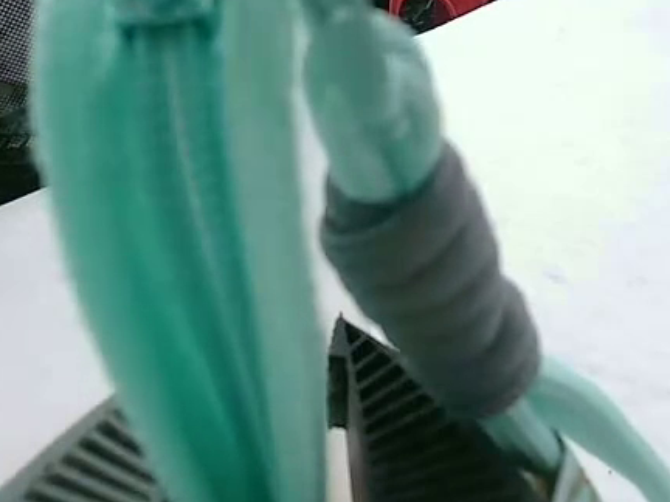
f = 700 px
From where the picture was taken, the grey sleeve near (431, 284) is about eighty-five millimetres away.
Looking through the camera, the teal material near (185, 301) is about seventy-nine millimetres away.
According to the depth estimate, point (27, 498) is eighty-nine millimetres from the camera.
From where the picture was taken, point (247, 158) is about eighty millimetres away.
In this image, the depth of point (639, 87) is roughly four hundred sixty millimetres.
